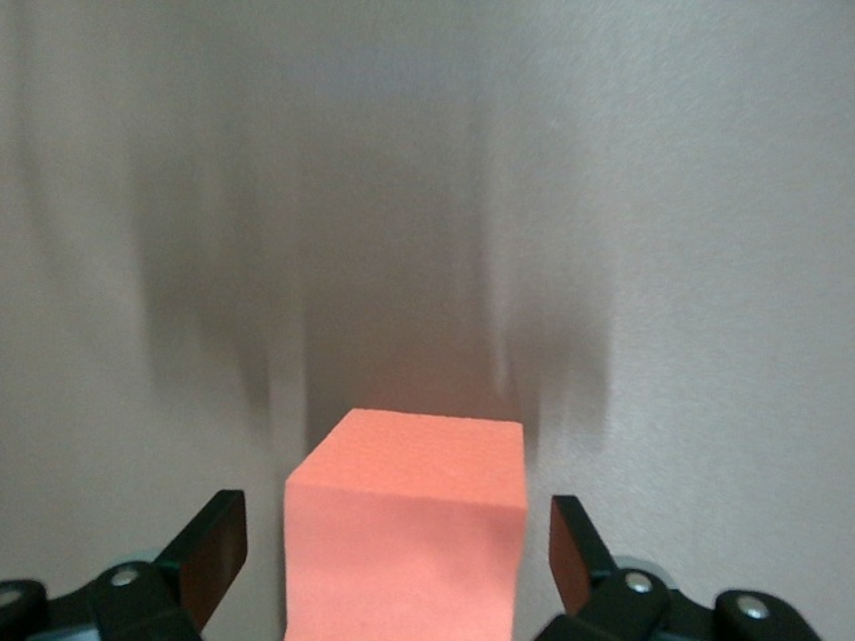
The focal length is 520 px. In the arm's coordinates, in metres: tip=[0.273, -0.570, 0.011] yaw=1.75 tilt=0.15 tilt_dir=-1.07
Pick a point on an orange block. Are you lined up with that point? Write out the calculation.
Orange block: pixel (405, 506)
Going straight down, the gripper lands at: (399, 521)
Error right in the image ≈ 0.011 m
Error up in the image ≈ 0.027 m
Image right, in the arm's axes = (cos(yaw), sin(yaw)) = (cos(1.75), sin(1.75)) = (-0.178, 0.984)
Image up, in the arm's axes = (-sin(yaw), cos(yaw)) = (-0.984, -0.178)
Move = error right · image right + error up · image up = 0.011 · (-0.178, 0.984) + 0.027 · (-0.984, -0.178) = (-0.029, 0.006) m
Target = tip + move = (0.273, -0.570) + (-0.029, 0.006) = (0.244, -0.564) m
Distance to move = √((-0.029)² + 0.006²) = 0.030 m
Lined up (within 0.02 m)? 0.030 ≥ 0.02, so no
